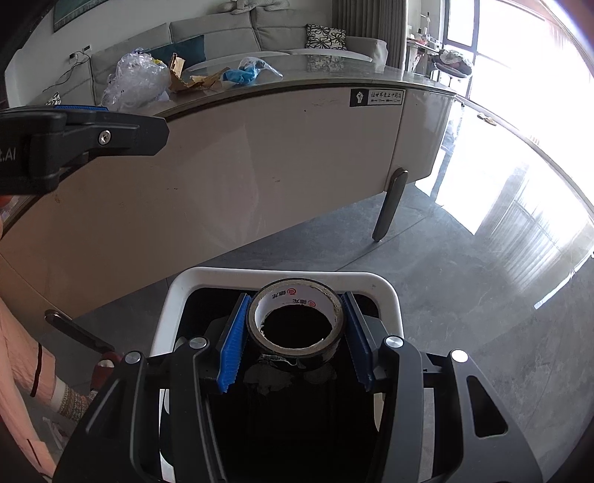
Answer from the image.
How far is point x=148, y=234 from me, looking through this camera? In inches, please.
roughly 10.1 inches
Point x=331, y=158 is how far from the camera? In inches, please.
roughly 12.7 inches
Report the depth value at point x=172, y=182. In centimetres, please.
roughly 22.8 centimetres
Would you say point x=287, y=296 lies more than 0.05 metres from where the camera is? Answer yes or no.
yes
